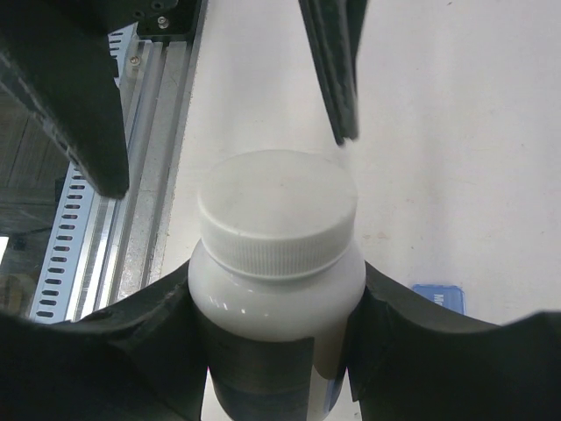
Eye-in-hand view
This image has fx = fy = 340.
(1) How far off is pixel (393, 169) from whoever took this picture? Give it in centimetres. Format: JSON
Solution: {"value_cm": 31.9}
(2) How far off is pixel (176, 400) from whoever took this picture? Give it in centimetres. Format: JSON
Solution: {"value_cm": 8.3}
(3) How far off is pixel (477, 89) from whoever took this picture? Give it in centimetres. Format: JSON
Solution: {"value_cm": 33.1}
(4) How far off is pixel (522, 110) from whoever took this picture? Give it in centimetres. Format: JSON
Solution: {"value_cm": 31.9}
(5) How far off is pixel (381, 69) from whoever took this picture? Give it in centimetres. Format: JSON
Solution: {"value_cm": 34.9}
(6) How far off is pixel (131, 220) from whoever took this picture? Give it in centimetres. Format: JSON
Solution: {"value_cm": 34.1}
